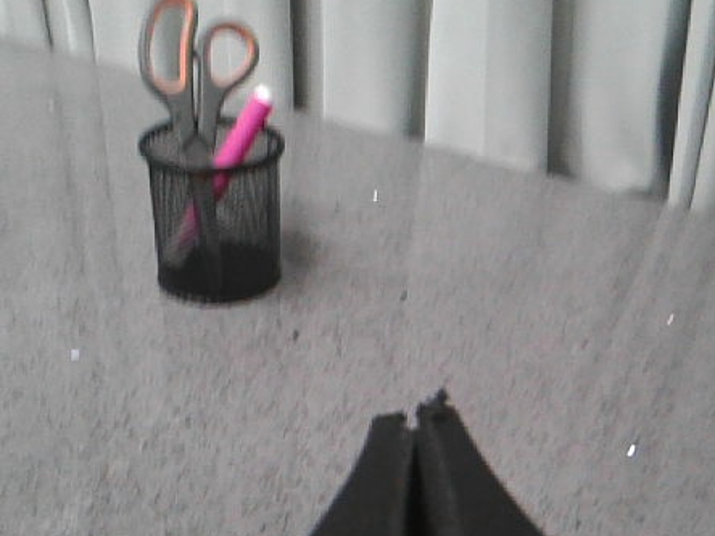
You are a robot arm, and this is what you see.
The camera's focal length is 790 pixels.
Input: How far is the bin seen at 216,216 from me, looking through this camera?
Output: Its depth is about 0.497 meters.
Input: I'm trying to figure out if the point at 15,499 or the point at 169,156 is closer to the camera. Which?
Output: The closer one is the point at 15,499.
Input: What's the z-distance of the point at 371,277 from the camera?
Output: Roughly 0.560 meters from the viewpoint.
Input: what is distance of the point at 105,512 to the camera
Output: It's roughly 0.371 meters from the lens.
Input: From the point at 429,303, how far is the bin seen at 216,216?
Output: About 0.151 meters apart.
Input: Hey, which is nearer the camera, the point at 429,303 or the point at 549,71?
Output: The point at 429,303, it seems.
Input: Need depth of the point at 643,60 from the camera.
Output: Depth: 0.669 meters.
